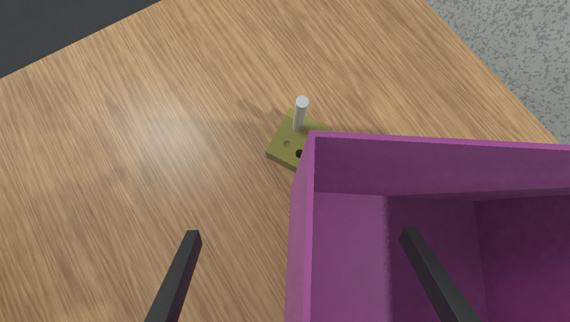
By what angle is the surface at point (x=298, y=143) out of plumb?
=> 90 degrees.
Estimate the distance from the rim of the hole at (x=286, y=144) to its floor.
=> 0.3cm.
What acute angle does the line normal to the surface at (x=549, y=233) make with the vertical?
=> 90 degrees.
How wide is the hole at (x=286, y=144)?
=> 0.8cm.
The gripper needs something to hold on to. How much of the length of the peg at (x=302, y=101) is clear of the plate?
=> 6.3cm.
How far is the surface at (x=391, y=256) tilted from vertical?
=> 90 degrees.
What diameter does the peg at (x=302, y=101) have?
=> 1.1cm.
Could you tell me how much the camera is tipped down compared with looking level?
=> 77 degrees.
